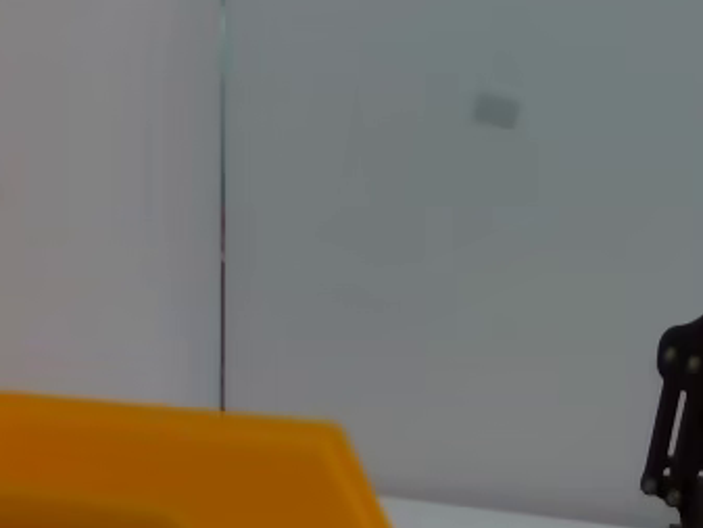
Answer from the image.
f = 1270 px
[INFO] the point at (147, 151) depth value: 80.8 centimeters
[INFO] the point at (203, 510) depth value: 55.2 centimeters
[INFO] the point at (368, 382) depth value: 87.8 centimeters
